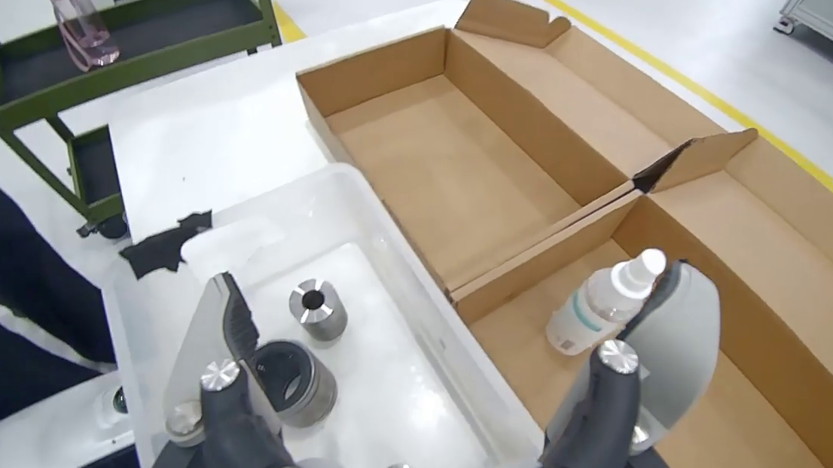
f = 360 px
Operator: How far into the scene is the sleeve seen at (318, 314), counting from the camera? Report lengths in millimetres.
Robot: 280 millimetres
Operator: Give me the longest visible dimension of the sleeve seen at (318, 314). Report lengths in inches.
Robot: 2.2 inches
